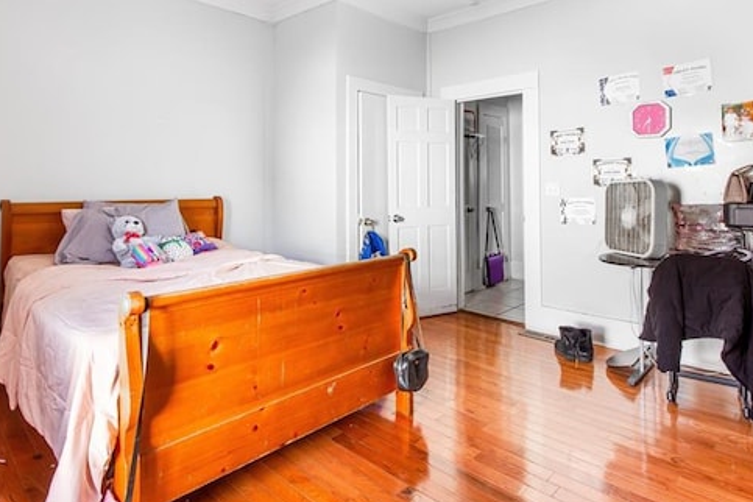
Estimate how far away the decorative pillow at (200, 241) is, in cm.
336.3
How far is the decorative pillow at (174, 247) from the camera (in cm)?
313.5
